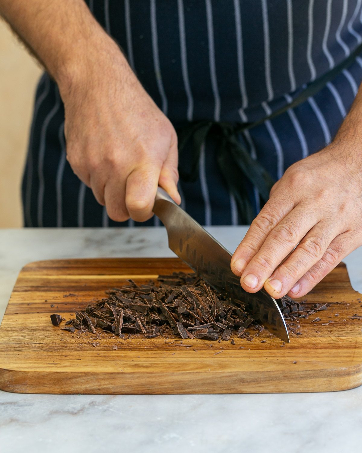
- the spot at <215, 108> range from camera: 949 millimeters.
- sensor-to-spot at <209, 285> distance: 760 millimeters.
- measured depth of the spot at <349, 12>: 939 millimeters.
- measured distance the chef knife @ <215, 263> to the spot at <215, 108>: 268 millimeters.
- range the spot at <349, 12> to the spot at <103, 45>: 304 millimeters.
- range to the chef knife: 746 millimeters.
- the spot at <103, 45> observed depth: 835 millimeters.
